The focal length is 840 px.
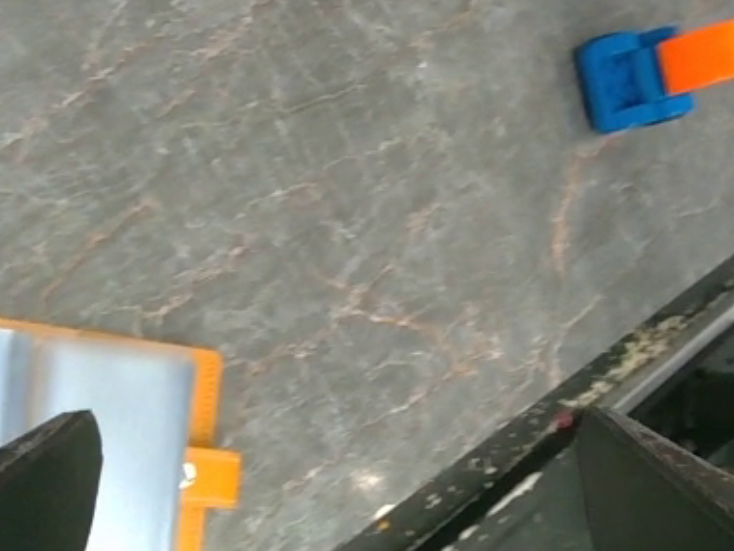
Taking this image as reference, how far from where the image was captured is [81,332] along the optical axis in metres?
0.302

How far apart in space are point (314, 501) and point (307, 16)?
0.223 meters

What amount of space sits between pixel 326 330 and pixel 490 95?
6.88 inches

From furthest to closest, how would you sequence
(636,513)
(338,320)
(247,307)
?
(338,320), (247,307), (636,513)

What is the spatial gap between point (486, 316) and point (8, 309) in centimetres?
24.5

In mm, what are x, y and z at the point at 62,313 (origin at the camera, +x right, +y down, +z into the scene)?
(-114, 14, 308)

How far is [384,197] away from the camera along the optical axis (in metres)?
0.412

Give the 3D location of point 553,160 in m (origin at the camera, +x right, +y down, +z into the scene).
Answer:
(0.110, -0.067, 0.498)

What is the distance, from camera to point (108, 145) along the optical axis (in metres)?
0.327

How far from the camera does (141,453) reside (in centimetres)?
28.8

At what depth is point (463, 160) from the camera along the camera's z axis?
45.1 centimetres

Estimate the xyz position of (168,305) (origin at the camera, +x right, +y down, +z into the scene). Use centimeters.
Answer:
(-8.0, 1.2, 33.5)

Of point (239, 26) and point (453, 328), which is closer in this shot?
point (239, 26)

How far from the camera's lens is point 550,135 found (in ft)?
1.636

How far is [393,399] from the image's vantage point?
1.318ft

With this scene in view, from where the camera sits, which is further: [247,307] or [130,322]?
[247,307]

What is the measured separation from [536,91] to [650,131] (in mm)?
114

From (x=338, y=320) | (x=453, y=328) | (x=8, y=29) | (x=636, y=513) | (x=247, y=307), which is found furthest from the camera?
(x=453, y=328)

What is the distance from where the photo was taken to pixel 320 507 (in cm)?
36.9

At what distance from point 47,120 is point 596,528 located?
0.256 meters

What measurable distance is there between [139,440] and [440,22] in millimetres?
277

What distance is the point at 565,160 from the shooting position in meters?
0.505
